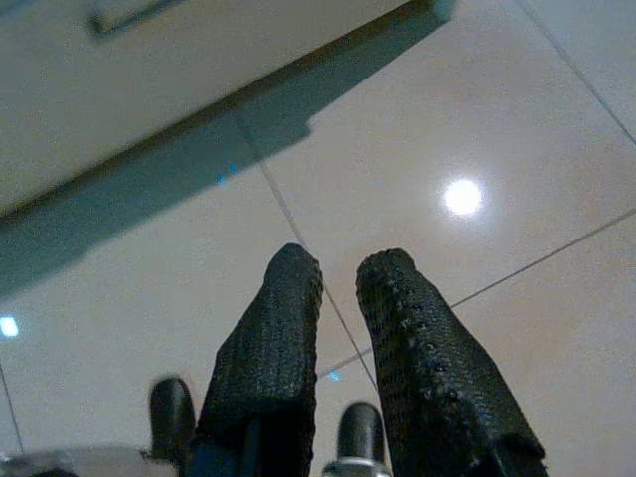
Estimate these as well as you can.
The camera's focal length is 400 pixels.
[request] Estimate the real-world distance between pixel (313, 108) and pixel (597, 235).
[reply] 54.3 centimetres
[request] the depth at pixel (590, 363)?
[reply] 64.1 centimetres
[request] So how far away from us is pixel (525, 333) in this picture?
[reply] 65.3 centimetres
[request] Need depth of pixel (313, 108) from the camera.
[reply] 75.8 centimetres
